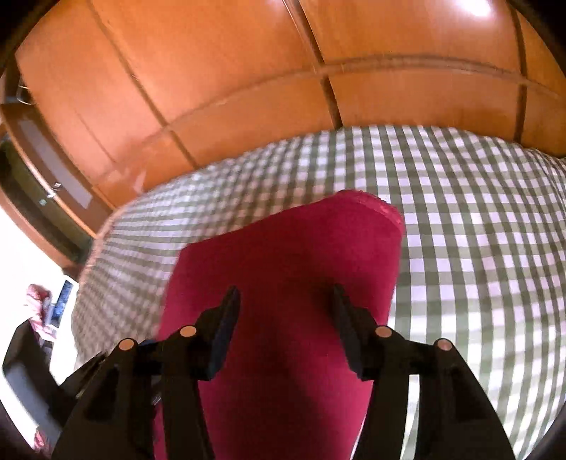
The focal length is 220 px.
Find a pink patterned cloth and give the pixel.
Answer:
(37,301)

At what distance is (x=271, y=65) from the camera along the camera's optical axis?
278 millimetres

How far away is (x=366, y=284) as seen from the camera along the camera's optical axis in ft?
0.417

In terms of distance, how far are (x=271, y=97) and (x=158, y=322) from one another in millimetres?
406

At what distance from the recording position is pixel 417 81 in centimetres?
21.6

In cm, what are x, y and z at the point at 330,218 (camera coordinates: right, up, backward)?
(3.5, 1.3, -15.4)

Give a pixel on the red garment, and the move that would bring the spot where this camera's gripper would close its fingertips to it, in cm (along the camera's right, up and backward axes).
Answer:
[283,248], offset (0.0, 2.9, -2.7)

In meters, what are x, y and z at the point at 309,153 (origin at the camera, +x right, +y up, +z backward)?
(0.043, 0.129, -0.318)

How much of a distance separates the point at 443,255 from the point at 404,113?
0.814 ft

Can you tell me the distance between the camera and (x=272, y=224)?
0.175m

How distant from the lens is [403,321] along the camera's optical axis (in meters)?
0.147

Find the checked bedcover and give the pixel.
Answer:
(478,248)

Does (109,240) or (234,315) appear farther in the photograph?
(109,240)

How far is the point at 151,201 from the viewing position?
1.659 feet

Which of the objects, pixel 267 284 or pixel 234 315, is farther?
pixel 267 284

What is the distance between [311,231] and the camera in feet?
0.502

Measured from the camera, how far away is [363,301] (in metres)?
0.122

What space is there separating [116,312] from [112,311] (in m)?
0.021

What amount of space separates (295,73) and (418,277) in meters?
0.338

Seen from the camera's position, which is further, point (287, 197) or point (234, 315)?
point (287, 197)
